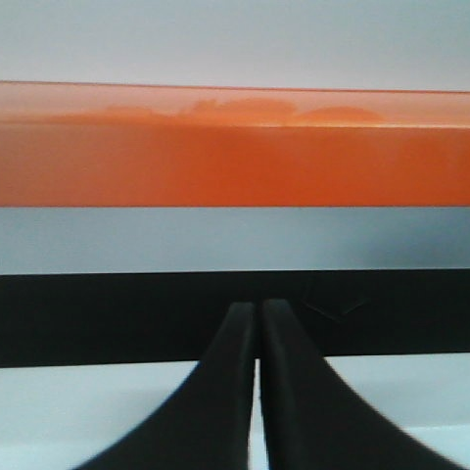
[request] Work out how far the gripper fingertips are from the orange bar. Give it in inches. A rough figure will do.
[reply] 3 inches
